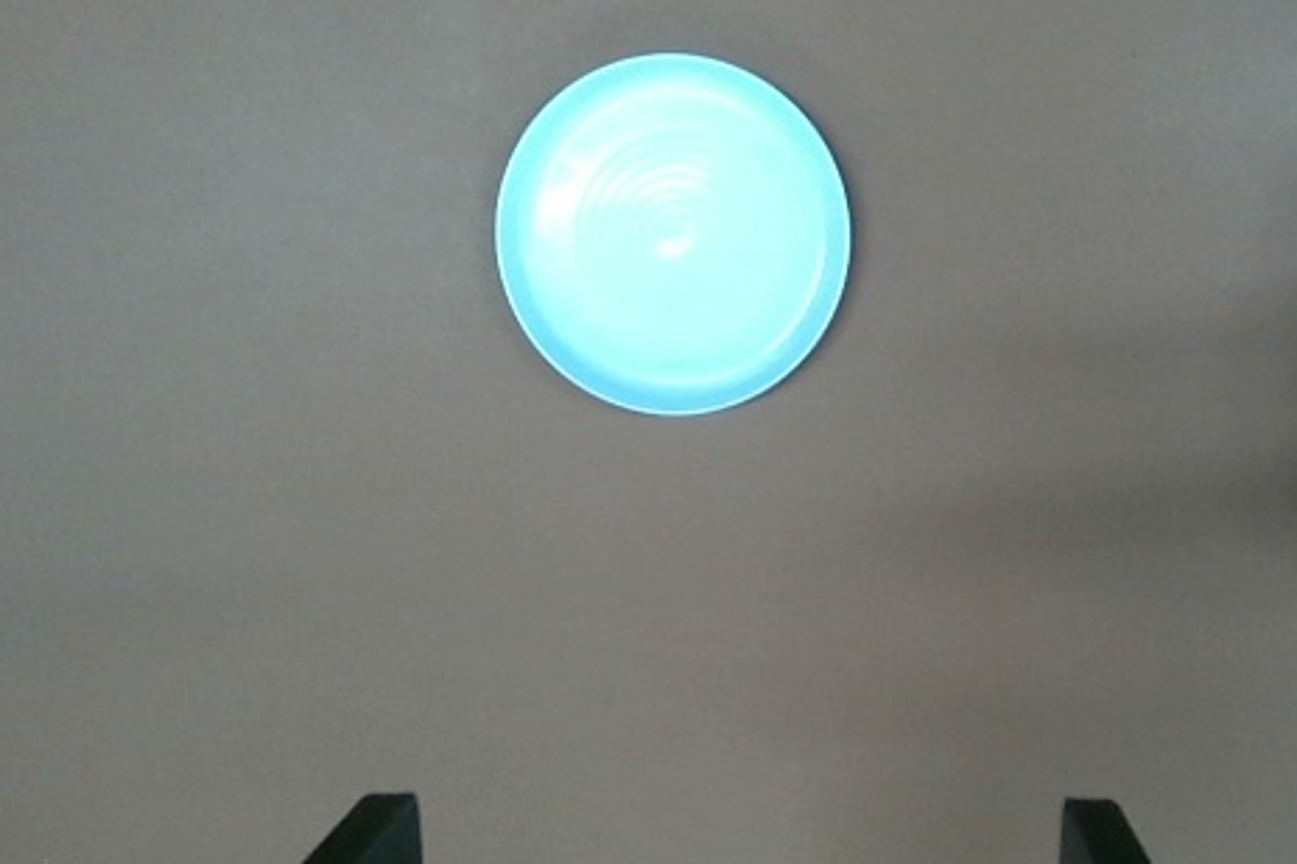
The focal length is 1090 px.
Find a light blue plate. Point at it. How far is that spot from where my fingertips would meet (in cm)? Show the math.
Where the fingertips would meet: pixel (740, 860), depth ≈ 16.4 cm
Light blue plate: pixel (672, 213), depth ≈ 57.7 cm
Ahead = object depth - fingertip depth = 57.7 - 16.4 = 41.3 cm
Right of the fingertips ≈ -6.2 cm
Down from the fingertips ≈ -18.8 cm
Distance = √(ahead² + right² + down²) = √(41.3² + (-6.2)² + (-18.8)²) = 45.8 cm
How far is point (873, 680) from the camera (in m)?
0.626
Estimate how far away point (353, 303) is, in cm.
59.3
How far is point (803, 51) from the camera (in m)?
0.565
